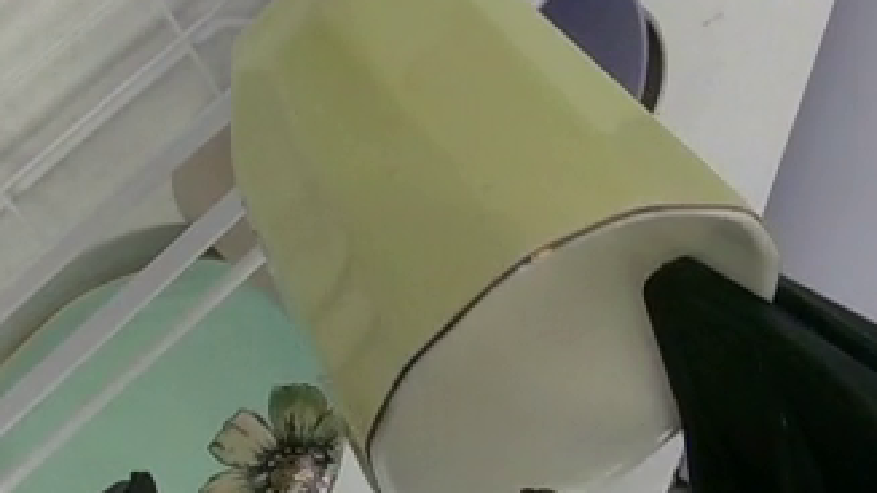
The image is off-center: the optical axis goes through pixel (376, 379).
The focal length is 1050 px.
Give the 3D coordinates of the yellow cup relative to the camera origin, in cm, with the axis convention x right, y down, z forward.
[1.5, -2.8, 16.8]
